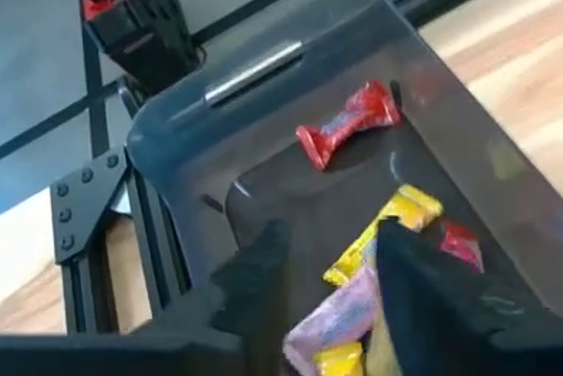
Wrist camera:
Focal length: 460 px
The yellow-and-pink wrapped candy at [337, 326] sits 12 centimetres from the gripper's fingertips.
Lining my fingers up with the dark smoky grey bin at [260, 84] takes a sideways move of 3 centimetres to the left.
Depth-wise, along the approach, the dark smoky grey bin at [260, 84] lies in front of the fingers by 15 centimetres.
